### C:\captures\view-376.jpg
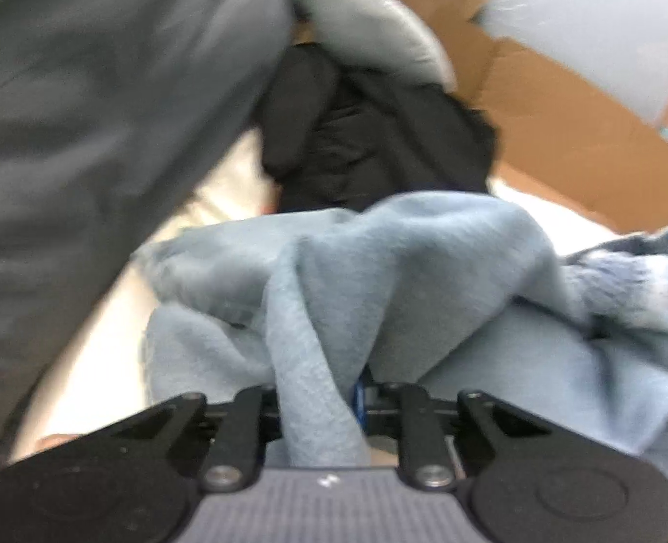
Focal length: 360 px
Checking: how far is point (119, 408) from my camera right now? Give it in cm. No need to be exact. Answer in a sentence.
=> Point (119, 408) lies at roughly 17 centimeters from the camera.
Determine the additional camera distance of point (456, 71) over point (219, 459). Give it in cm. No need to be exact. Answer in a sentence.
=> Along the viewing axis, point (456, 71) lies beyond point (219, 459) by 50 centimeters.
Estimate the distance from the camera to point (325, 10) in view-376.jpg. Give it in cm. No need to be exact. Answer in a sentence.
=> The depth of point (325, 10) in view-376.jpg is 31 centimeters.
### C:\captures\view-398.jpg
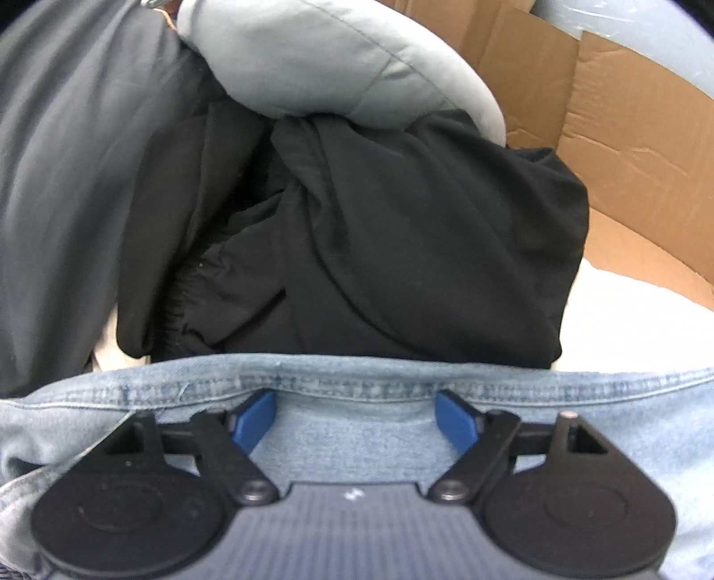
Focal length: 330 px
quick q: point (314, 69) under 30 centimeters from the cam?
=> yes
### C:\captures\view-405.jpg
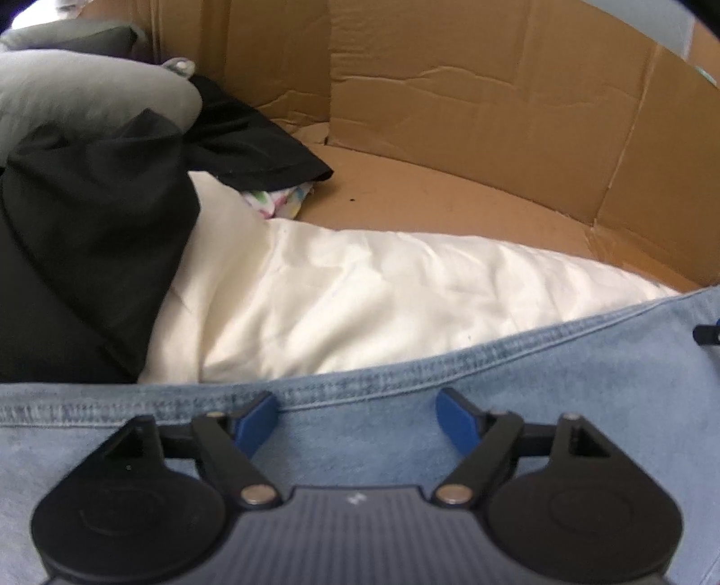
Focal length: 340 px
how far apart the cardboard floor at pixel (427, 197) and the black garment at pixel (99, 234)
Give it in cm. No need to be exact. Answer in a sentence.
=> The Euclidean distance from the cardboard floor at pixel (427, 197) to the black garment at pixel (99, 234) measures 26 centimeters.
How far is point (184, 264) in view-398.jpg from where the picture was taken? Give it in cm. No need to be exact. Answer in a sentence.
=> Seen from the camera, point (184, 264) in view-398.jpg lies at a depth of 16 centimeters.
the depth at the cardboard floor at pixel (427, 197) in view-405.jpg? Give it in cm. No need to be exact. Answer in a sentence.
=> The distance between the lens and the cardboard floor at pixel (427, 197) in view-405.jpg is 29 centimeters.
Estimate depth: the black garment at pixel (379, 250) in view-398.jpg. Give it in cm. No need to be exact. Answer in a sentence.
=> The camera depth at the black garment at pixel (379, 250) in view-398.jpg is 14 centimeters.
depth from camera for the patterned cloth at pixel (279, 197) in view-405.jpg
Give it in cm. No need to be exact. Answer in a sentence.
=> The patterned cloth at pixel (279, 197) in view-405.jpg sits 24 centimeters from the camera.
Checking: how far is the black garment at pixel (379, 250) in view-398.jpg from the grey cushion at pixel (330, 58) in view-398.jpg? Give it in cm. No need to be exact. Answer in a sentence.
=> The estimated distance from the grey cushion at pixel (330, 58) in view-398.jpg to the black garment at pixel (379, 250) in view-398.jpg is 11 centimeters.
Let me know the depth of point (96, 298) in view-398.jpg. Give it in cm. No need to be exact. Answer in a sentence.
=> The camera sees point (96, 298) in view-398.jpg at a depth of 18 centimeters.
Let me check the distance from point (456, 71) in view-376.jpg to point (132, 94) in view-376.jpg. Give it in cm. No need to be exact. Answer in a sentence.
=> A straight line from point (456, 71) in view-376.jpg to point (132, 94) in view-376.jpg would be 56 centimeters long.
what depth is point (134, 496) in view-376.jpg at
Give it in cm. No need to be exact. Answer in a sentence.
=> From where the picture was taken, point (134, 496) in view-376.jpg is about 5 centimeters away.
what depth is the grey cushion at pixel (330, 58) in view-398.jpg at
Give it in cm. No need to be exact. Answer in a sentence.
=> The z-distance from the camera to the grey cushion at pixel (330, 58) in view-398.jpg is 14 centimeters.
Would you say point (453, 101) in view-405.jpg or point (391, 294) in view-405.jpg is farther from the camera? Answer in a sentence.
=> From the camera's viewpoint, the farther of point (453, 101) in view-405.jpg and point (391, 294) in view-405.jpg is point (453, 101) in view-405.jpg.
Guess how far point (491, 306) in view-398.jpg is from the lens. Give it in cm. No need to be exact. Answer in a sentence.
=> From the look of it, point (491, 306) in view-398.jpg is 14 centimeters from the camera.
